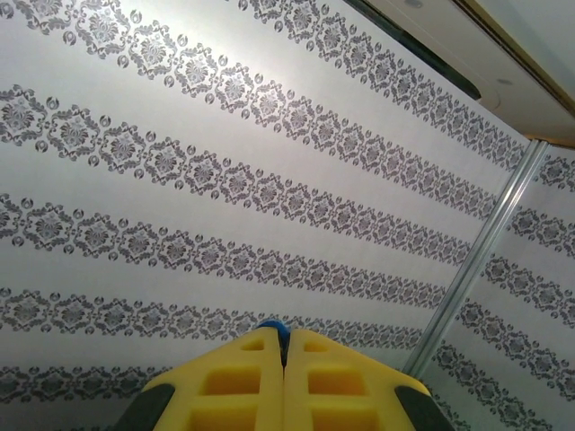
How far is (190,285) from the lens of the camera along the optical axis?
60.8 cm

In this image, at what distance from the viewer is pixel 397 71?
0.627 metres

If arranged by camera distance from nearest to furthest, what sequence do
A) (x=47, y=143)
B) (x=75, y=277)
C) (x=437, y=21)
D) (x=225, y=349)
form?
(x=225, y=349)
(x=47, y=143)
(x=75, y=277)
(x=437, y=21)

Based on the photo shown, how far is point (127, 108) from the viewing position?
1.524 ft

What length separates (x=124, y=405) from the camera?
642 mm

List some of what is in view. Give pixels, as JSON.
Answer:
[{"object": "small blue tuft", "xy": [283, 332]}]

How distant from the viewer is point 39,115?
425 mm

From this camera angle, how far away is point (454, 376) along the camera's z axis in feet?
3.006

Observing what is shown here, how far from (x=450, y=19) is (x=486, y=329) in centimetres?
254.1

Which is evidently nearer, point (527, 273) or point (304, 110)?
point (304, 110)

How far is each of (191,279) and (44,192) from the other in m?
0.256

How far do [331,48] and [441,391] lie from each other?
894 millimetres

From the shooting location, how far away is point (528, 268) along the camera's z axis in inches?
32.42

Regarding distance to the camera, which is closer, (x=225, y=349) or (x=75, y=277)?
(x=225, y=349)

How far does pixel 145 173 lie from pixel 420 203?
574 millimetres

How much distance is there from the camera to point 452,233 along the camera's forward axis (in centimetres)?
87.0

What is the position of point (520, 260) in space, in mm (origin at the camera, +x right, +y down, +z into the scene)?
(575, 102, 842)

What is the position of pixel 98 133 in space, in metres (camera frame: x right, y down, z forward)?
(-0.240, -0.112, 0.460)
